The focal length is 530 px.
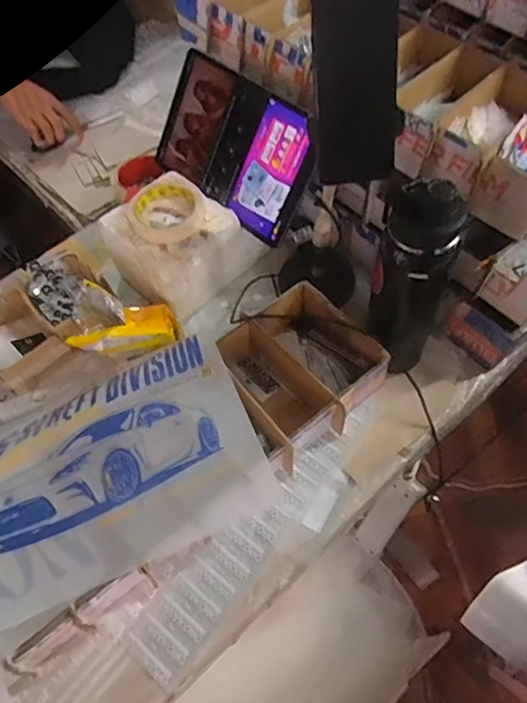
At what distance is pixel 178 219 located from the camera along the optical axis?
0.694 m

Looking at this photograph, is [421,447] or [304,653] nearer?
[421,447]

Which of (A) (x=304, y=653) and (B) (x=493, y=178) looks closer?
(B) (x=493, y=178)

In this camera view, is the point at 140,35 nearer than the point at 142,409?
No

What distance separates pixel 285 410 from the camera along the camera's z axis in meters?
0.672

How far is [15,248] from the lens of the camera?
1477mm

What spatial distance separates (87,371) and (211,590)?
0.326 metres

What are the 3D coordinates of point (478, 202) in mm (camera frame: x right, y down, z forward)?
(243, -169, 599)

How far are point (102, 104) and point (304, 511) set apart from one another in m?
0.898

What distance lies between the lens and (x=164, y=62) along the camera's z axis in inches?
44.09

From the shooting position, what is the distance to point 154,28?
1.207 meters

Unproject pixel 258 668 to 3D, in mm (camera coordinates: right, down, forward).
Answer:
(-8, 536, 897)

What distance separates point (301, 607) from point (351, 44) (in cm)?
86.2

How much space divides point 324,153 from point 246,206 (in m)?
0.193

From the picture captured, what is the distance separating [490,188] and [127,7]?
1086 mm

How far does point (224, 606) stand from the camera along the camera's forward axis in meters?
0.555

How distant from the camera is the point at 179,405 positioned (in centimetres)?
59.0

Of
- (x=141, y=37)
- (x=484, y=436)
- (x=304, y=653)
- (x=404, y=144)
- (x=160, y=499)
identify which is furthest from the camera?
(x=484, y=436)

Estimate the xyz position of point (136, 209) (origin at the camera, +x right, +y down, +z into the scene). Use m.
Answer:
(-0.166, -0.185, 0.691)

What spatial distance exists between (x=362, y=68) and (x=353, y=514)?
0.455 m

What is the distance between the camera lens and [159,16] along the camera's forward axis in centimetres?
123.9

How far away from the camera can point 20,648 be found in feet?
1.558

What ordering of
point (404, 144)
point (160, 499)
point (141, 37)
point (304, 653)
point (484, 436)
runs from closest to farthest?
point (160, 499)
point (404, 144)
point (304, 653)
point (141, 37)
point (484, 436)
